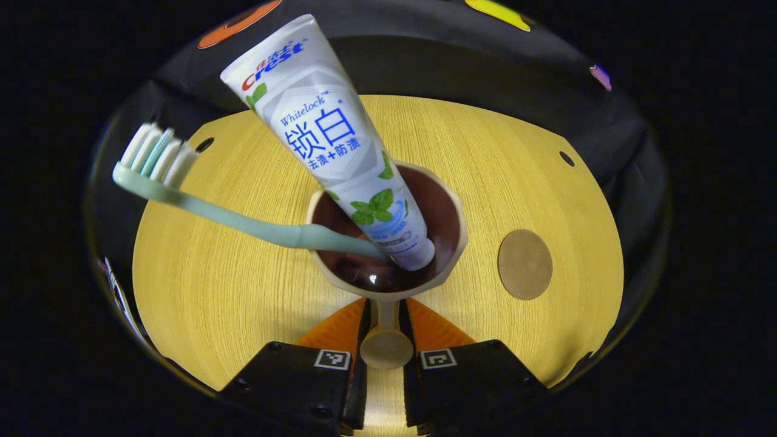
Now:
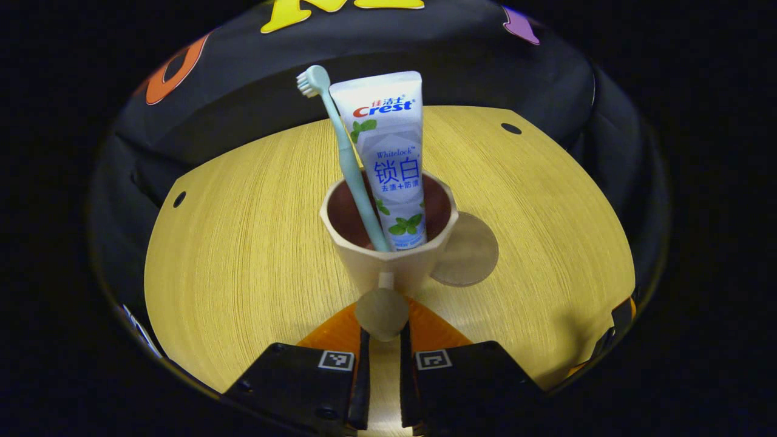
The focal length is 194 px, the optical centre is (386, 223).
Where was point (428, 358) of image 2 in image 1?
on the gripper
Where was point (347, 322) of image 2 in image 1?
on the gripper
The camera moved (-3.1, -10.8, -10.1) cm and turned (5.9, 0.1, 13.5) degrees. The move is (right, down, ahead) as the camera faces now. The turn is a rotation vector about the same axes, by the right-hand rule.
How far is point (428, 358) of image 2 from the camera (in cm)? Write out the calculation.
Same point in image 1: it moves with the camera, so can't triangulate
Depth: about 5.8 cm
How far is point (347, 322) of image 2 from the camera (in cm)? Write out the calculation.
Same point in image 1: it moves with the camera, so can't triangulate
Depth: about 9.5 cm
